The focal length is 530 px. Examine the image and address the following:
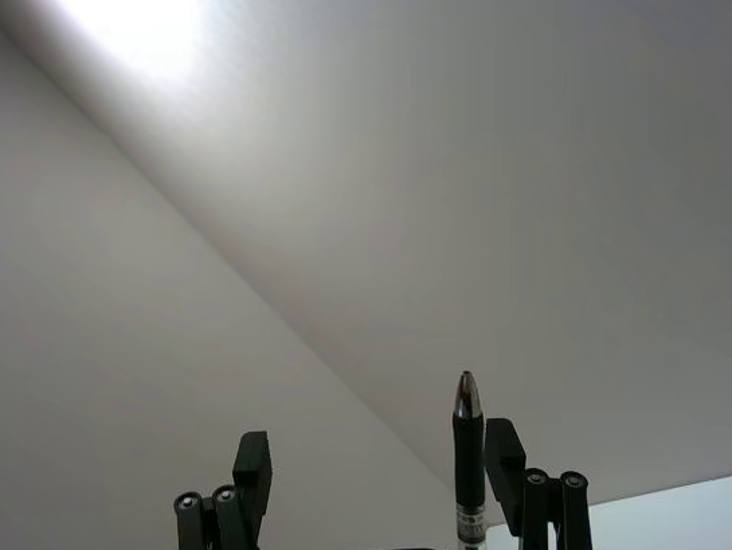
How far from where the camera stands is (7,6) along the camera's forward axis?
3.444ft

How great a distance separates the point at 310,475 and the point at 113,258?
510 millimetres

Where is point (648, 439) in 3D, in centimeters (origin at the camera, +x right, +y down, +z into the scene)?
(32.5, 18.9, 60.3)

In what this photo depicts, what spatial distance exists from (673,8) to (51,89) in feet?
3.528

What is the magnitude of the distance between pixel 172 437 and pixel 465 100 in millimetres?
670

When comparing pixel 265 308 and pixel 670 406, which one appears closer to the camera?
pixel 670 406

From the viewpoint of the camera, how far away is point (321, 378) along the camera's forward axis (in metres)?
0.974

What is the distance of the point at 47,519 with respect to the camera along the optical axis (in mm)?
724

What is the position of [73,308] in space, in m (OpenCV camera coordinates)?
(-0.482, 0.055, 0.863)

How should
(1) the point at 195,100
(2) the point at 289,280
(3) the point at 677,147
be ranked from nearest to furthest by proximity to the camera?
1. (3) the point at 677,147
2. (1) the point at 195,100
3. (2) the point at 289,280

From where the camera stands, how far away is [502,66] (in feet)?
1.507

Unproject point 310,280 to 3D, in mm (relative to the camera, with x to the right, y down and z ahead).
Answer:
(-94, 9, 901)

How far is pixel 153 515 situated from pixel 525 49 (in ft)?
2.554

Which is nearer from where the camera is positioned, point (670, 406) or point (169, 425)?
point (670, 406)

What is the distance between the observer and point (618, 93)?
0.411 metres

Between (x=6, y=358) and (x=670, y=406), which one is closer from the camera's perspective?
(x=670, y=406)

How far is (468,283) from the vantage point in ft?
2.133

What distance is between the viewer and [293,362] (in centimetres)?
96.7

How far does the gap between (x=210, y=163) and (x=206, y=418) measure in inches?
16.66

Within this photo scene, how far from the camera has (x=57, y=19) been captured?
3.055 ft

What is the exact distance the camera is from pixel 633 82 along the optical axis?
0.399 m

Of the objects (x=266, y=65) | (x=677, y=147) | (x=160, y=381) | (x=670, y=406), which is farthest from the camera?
(x=160, y=381)

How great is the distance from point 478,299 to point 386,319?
0.197 m
